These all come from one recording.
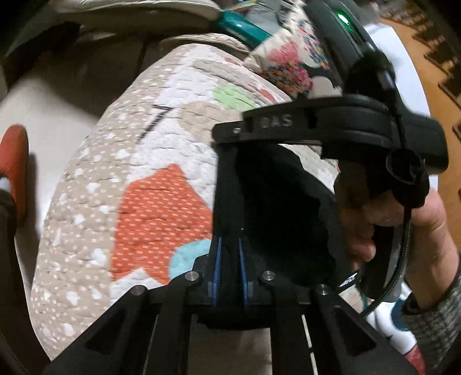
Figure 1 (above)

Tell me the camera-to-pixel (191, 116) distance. 0.184 meters.
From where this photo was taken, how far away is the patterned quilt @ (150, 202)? 0.126 meters.
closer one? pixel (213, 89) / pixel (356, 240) Pixel (356, 240).
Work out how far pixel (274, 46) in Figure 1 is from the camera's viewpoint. 0.324 meters.
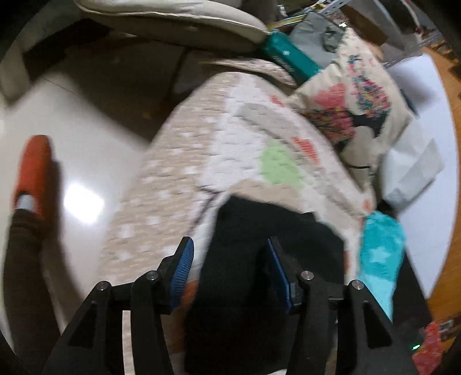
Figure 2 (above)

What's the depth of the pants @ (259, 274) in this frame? 0.128 meters.
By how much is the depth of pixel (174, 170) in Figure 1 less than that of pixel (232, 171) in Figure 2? 0.066 meters.
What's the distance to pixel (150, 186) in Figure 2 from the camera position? 0.189 meters.
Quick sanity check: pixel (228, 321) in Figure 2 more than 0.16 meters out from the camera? No.
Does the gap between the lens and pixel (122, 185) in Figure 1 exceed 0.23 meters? No.
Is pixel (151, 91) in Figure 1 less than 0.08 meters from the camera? No.
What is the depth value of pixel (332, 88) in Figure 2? 0.309 meters.
